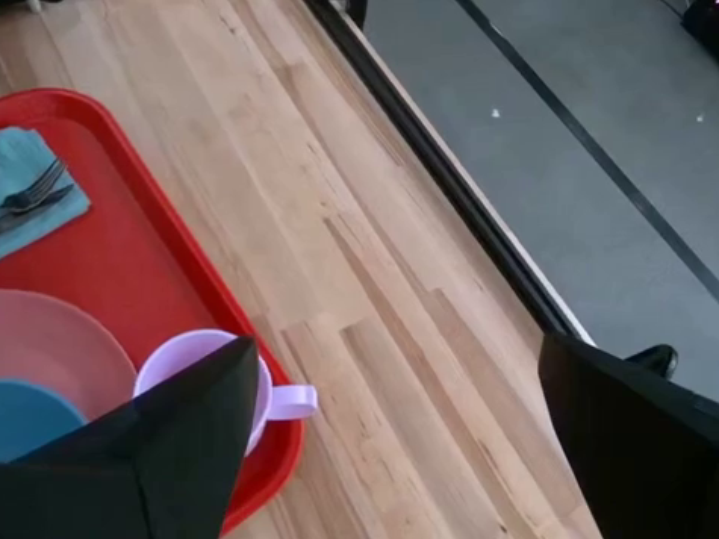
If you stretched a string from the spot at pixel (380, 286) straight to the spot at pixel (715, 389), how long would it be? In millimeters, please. 1494 mm
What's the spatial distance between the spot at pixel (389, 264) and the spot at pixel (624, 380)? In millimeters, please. 408 mm
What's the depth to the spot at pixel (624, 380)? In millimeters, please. 80 mm
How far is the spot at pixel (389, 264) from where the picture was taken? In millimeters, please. 487 mm
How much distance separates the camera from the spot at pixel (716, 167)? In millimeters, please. 1946 mm
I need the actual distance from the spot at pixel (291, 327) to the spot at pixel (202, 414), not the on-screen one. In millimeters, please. 368 mm
